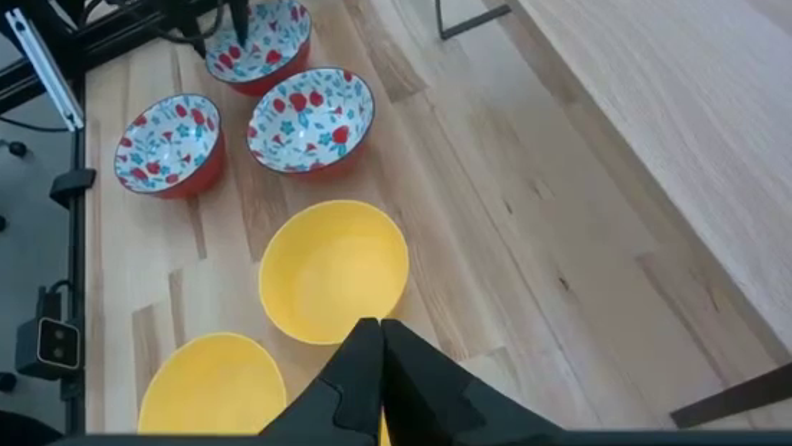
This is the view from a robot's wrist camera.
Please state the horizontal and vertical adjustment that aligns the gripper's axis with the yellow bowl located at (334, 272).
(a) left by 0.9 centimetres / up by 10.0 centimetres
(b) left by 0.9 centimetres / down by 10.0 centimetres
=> (b) left by 0.9 centimetres / down by 10.0 centimetres
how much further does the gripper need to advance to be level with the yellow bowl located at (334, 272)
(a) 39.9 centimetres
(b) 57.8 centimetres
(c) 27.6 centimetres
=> (c) 27.6 centimetres
